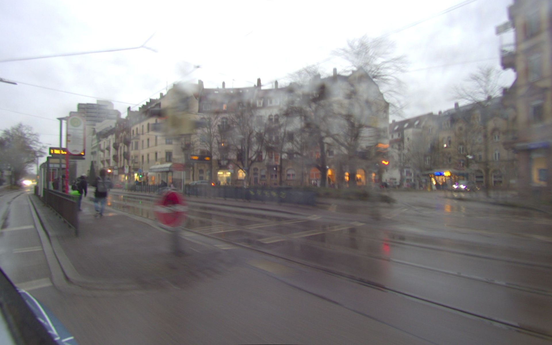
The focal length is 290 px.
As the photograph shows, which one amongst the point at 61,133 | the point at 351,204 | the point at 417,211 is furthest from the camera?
the point at 351,204

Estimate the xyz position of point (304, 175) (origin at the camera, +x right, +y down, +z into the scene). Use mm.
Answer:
(5971, 722, 52399)

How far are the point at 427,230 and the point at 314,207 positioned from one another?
548 centimetres

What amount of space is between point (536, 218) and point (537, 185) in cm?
266

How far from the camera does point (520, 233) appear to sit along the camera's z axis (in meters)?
8.05

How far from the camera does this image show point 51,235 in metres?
7.92

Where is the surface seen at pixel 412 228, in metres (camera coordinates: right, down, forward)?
(4.45, 1.76, 9.10)

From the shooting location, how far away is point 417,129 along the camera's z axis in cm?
7553

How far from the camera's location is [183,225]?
25.1 metres

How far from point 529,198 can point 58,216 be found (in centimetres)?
3094

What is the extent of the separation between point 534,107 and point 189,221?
27.8 meters

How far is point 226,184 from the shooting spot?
58.1m

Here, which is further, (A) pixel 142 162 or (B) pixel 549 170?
(A) pixel 142 162

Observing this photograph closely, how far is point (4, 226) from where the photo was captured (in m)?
10.6

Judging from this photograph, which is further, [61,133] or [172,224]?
[172,224]

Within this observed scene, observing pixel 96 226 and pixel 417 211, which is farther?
pixel 417 211

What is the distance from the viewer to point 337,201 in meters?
22.4

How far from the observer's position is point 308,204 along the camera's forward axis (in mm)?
13908

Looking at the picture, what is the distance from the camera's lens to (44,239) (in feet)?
25.9

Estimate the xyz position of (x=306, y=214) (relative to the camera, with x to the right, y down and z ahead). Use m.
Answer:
(1.59, 1.88, 13.03)

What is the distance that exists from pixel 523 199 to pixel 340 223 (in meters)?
22.0

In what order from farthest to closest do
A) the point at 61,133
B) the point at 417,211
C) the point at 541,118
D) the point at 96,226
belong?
the point at 541,118, the point at 417,211, the point at 61,133, the point at 96,226

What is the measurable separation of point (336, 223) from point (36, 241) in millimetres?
9168
